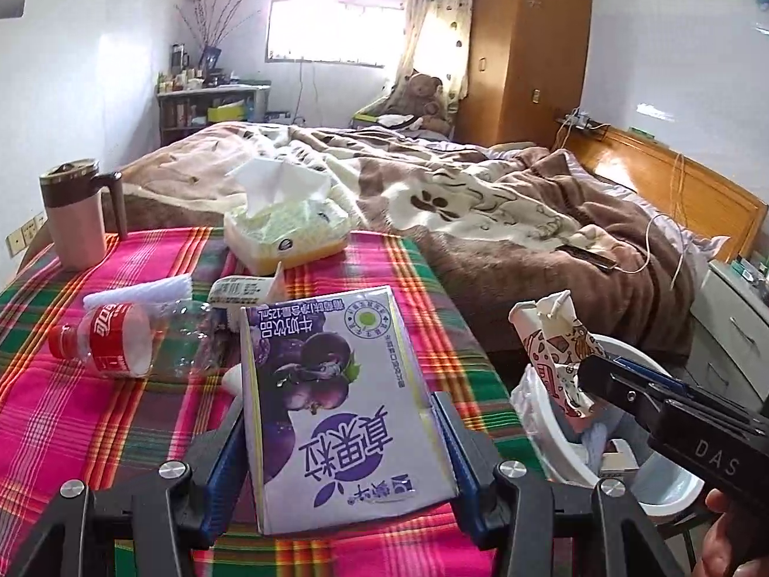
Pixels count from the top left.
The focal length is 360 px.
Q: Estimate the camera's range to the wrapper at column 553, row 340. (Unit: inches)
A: 6.4 in
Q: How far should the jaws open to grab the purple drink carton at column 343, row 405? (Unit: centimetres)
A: 4.9 cm
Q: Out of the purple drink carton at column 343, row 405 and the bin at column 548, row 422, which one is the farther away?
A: the bin
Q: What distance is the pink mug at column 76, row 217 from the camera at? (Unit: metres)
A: 0.342 m
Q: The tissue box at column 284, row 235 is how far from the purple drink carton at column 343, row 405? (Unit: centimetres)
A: 31.6 cm
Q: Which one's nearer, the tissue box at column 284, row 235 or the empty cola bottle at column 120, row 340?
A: the empty cola bottle
